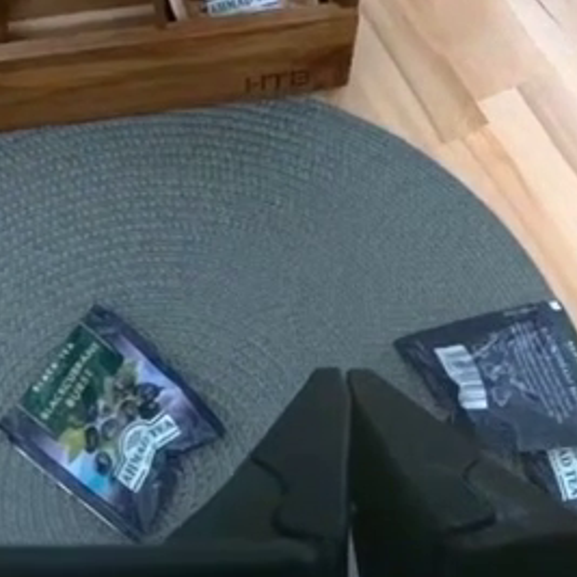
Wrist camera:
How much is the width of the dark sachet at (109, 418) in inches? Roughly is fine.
approximately 3 inches
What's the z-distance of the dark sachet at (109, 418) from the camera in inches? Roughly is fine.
approximately 11 inches
